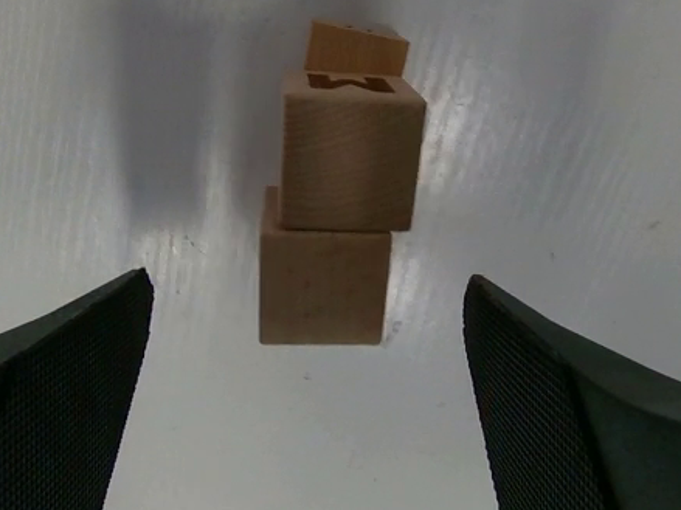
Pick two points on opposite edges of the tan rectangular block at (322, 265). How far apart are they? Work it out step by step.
Real size ~ 2.9 cm
Edges: (259, 265), (388, 267)
Apparent size = sqrt((388 - 259)**2 + (267 - 265)**2) = 129 px
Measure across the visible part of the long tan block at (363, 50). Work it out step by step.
Real size ~ 2.4 cm
Edges: (309, 43), (406, 57)
Apparent size = sqrt((406 - 309)**2 + (57 - 43)**2) = 98 px
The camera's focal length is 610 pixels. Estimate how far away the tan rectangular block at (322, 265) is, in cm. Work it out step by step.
Depth = focal length * real size / apparent size = 610 * 2.9 / 129 = 13.7 cm
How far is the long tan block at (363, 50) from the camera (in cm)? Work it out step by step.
Depth = focal length * real size / apparent size = 610 * 2.4 / 98 = 14.9 cm
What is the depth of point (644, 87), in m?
0.171
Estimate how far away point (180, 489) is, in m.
0.219
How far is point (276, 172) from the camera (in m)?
0.174
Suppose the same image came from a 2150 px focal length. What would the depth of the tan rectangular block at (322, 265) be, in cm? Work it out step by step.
Depth = focal length * real size / apparent size = 2150 * 2.9 / 129 = 48.3 cm
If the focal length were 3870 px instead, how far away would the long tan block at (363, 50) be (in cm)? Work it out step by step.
Depth = focal length * real size / apparent size = 3870 * 2.4 / 98 = 94.8 cm
